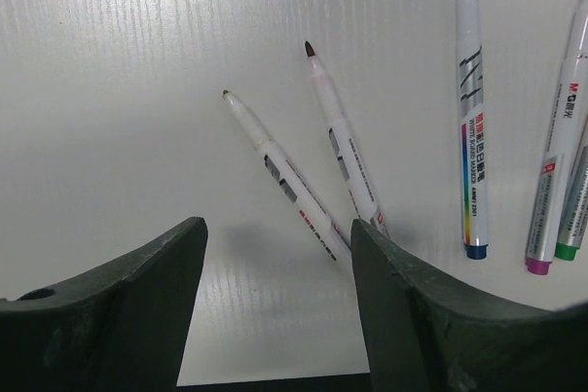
Q: Which way should the purple cap @ (536, 267) slide to get farther from the centre of the photo, right or left?
A: right
Q: If the camera wanted to lean toward the purple cap @ (536, 267), which way would it lean, right or left?
A: right
